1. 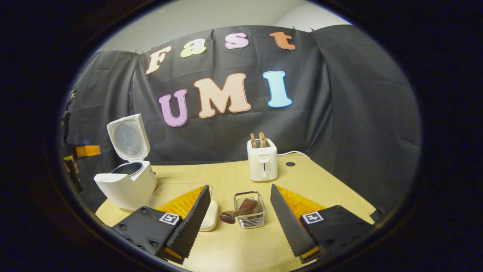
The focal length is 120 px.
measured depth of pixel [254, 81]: 75 cm
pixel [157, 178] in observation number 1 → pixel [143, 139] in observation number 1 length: 31 cm
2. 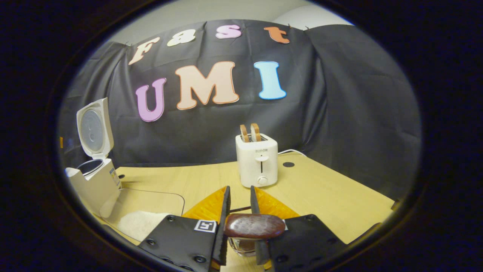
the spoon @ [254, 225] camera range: 5 cm
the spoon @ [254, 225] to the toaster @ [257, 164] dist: 29 cm
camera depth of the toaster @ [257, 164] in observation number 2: 34 cm
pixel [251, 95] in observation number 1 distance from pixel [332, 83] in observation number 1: 68 cm
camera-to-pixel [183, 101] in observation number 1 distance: 78 cm
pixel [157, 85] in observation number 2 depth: 57 cm
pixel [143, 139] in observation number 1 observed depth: 43 cm
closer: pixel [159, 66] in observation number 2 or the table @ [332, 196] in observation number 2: the table @ [332, 196] in observation number 2
